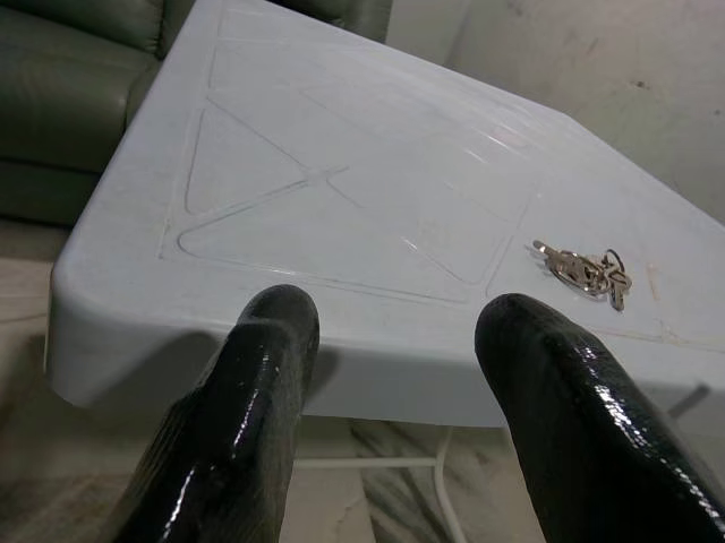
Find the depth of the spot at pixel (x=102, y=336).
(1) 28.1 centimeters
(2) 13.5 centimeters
(2) 13.5 centimeters
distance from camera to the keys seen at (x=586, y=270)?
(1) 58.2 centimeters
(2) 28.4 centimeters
(2) 28.4 centimeters
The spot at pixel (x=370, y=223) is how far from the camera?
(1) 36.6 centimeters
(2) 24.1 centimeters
(2) 24.1 centimeters
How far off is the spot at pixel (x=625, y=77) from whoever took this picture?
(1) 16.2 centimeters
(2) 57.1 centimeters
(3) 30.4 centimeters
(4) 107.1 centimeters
(4) 107.1 centimeters
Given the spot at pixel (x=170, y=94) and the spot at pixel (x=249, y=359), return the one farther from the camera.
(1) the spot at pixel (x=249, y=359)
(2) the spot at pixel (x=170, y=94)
(2) the spot at pixel (x=170, y=94)
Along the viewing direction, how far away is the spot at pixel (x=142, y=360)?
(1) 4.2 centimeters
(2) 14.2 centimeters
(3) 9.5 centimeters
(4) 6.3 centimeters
(2) 14.2 centimeters
